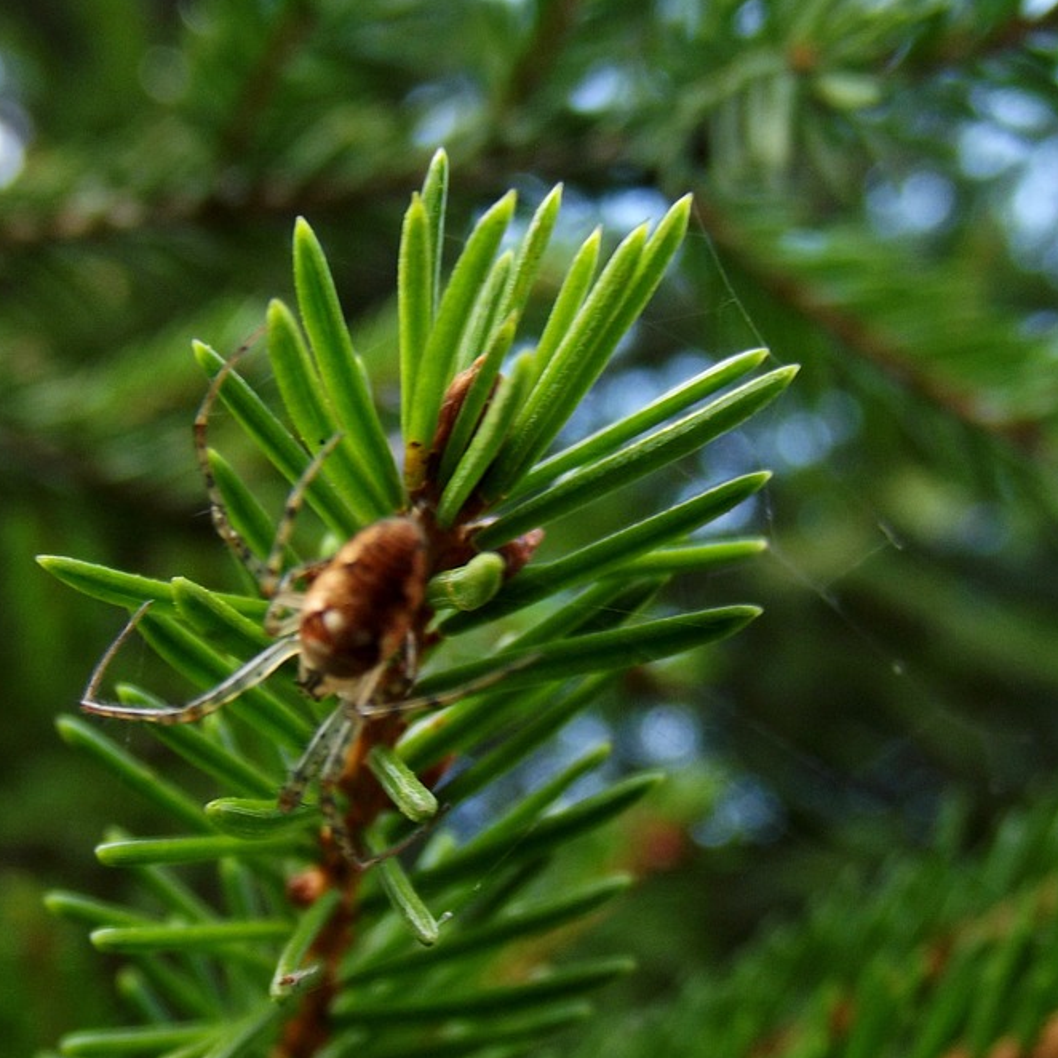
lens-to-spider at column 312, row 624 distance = 2.4 inches.
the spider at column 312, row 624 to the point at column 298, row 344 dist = 0.4 inches.
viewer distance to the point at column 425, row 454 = 2.5 inches.
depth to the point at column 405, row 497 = 2.5 inches.
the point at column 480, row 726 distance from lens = 2.8 inches.
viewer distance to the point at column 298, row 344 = 2.4 inches.
